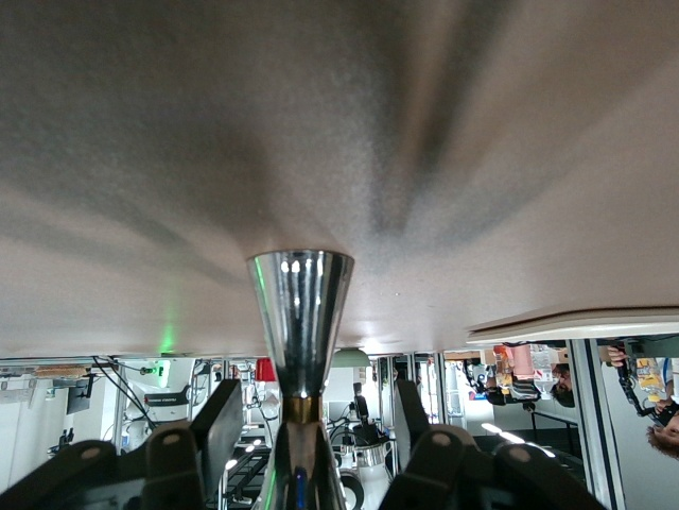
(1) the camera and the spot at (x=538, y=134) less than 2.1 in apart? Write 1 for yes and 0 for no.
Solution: 0
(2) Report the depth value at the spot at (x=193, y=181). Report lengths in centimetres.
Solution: The depth is 8.6 cm.
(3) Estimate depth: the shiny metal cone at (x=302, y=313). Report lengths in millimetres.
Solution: 140 mm, roughly.
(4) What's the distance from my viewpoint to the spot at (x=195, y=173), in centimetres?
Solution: 8.3 cm from the camera.
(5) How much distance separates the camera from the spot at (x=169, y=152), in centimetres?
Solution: About 7.4 cm from the camera.
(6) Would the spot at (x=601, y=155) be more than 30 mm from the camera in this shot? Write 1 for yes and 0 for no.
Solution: 1
